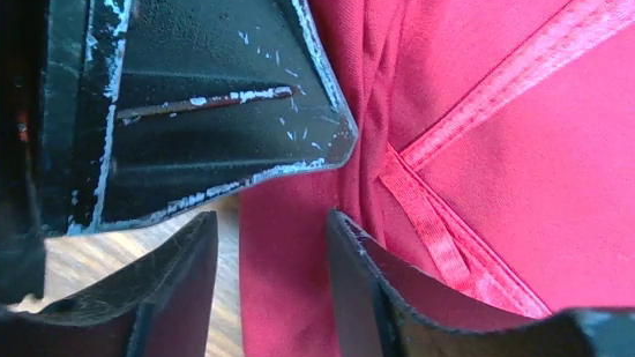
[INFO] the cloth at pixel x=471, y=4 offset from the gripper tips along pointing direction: 3 centimetres.
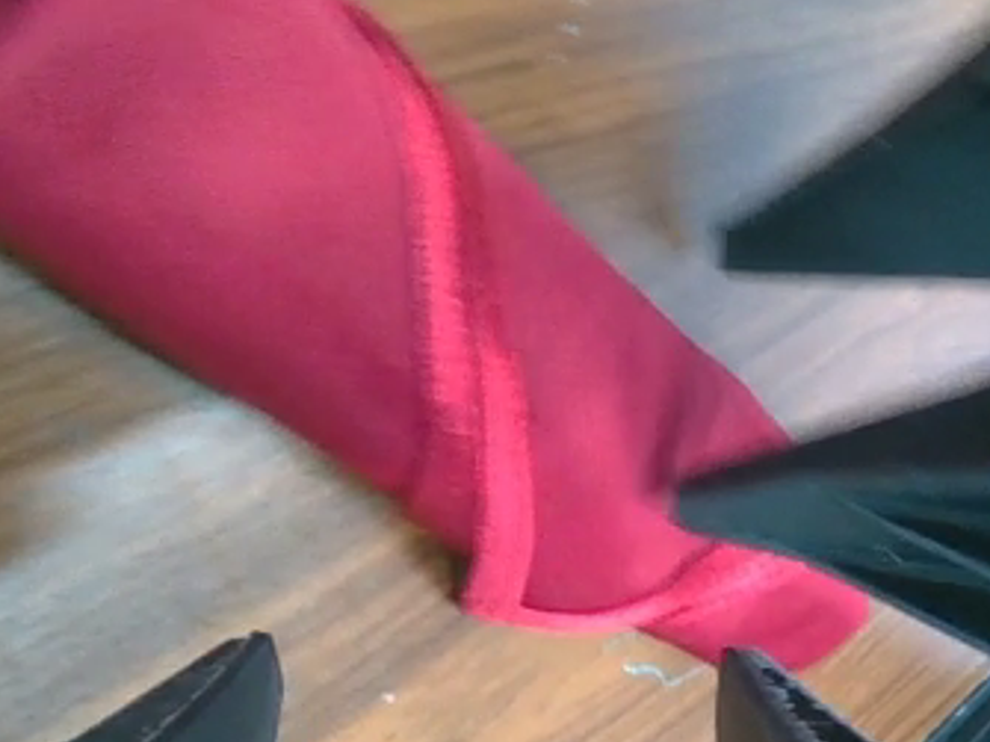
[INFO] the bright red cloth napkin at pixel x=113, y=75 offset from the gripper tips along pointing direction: 3 centimetres.
